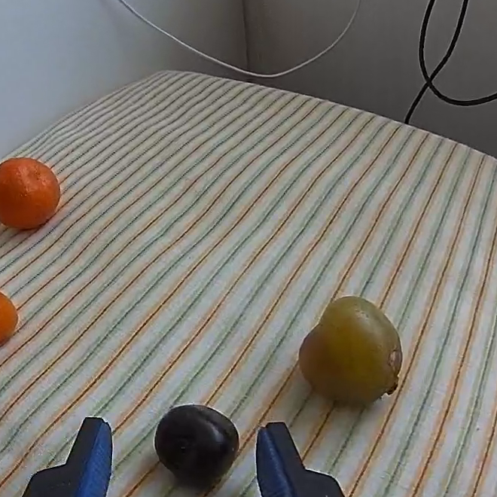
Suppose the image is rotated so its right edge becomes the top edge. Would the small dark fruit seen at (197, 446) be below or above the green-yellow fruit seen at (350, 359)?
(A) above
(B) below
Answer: B
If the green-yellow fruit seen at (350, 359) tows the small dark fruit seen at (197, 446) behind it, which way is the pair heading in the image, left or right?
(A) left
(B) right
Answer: B
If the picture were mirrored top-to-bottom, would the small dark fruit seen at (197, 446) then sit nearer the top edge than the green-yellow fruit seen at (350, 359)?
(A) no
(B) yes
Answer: B
